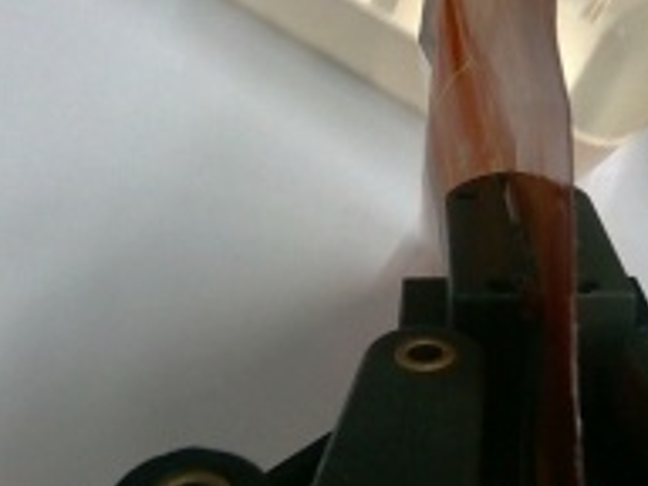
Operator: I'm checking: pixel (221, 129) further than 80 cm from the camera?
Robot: no
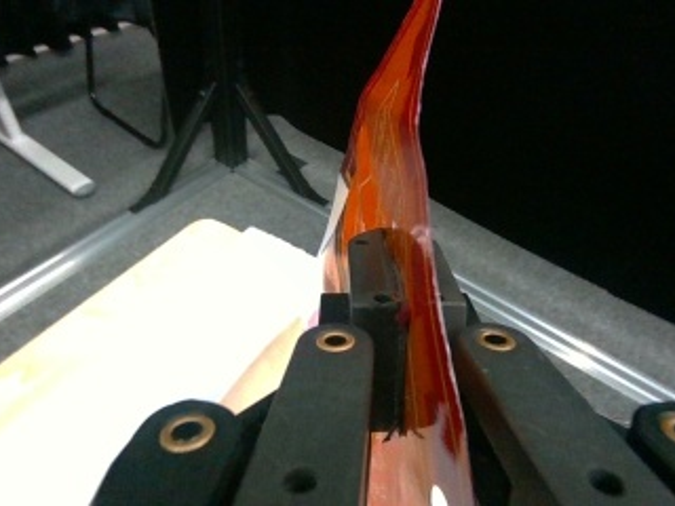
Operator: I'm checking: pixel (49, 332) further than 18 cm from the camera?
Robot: yes
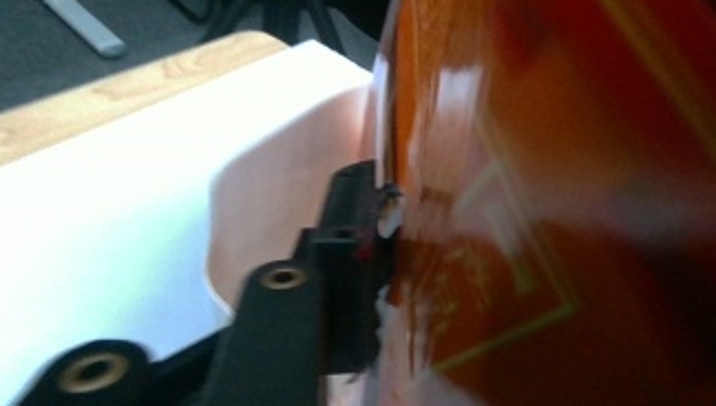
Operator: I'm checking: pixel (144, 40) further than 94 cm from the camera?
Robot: yes
